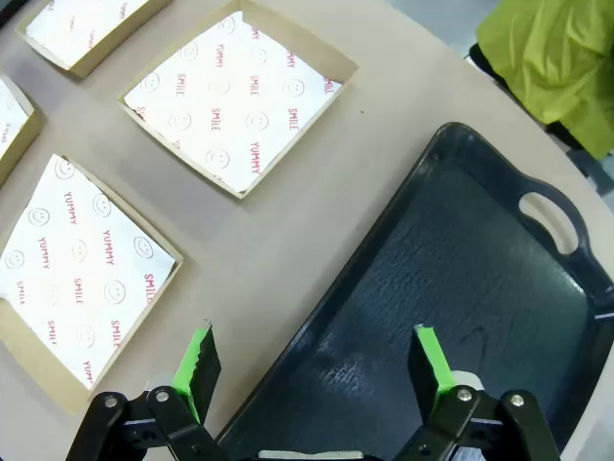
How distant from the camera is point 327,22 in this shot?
11.92 inches

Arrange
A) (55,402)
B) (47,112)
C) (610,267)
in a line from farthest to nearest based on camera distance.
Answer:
(610,267)
(47,112)
(55,402)

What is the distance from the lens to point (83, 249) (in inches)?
9.14

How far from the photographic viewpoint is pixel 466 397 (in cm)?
8.6

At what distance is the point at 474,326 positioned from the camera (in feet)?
0.850

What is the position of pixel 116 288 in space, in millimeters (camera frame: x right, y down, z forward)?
(-141, 43, 233)

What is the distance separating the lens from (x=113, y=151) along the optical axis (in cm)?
25.2

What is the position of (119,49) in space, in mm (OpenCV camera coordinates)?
(-176, -172, 269)

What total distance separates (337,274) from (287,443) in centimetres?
13.2

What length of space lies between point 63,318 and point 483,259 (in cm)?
34.3

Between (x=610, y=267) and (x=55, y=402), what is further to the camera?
(x=610, y=267)

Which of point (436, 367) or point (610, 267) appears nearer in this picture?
point (436, 367)

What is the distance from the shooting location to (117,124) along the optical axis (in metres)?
0.256

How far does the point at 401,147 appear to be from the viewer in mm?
285

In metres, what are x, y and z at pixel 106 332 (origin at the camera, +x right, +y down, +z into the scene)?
(-0.149, 0.075, 0.226)

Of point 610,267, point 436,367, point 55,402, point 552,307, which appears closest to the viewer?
point 436,367

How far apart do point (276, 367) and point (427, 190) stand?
18.0 centimetres

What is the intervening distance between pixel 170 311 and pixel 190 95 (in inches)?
6.83

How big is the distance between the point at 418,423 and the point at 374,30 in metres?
0.357

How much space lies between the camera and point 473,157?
0.280m

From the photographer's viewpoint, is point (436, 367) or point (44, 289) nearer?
point (436, 367)

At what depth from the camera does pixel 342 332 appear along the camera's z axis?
244 mm

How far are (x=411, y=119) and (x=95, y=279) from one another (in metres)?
0.292
